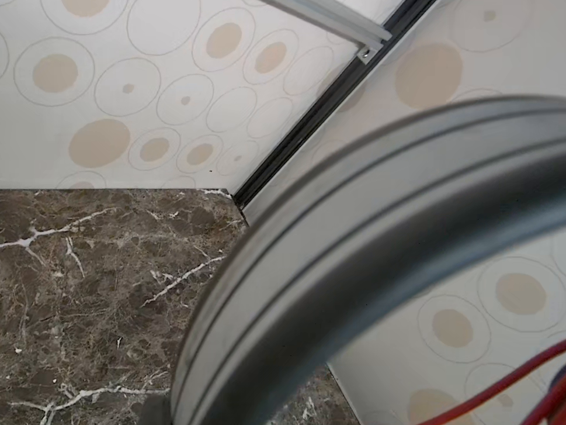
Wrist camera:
**How far off is the point at 145,73 from whoever took this picture? I need it in centimeters. Return JSON.**
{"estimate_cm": 53.6}

**Which lies at a shorter distance from the camera: the point at 51,144 or the point at 38,91? Return JSON.**
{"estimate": "point at 38,91"}

**Let me check the distance from the point at 203,102 to the point at 38,91. I need it in centimeters. Return JSON.**
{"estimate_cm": 27.8}

**What depth would a depth sensor at the camera report for the point at 0,221? I need it in centimeters. Return JSON.**
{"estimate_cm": 49.1}

**Estimate the depth separation of the point at 203,102 relative to the point at 72,361. I need it in centimeters. Return JSON.**
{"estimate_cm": 19.4}

**How distant is the point at 0,221 from the point at 145,73? I need it in centimeters. Return JSON.**
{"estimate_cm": 29.5}

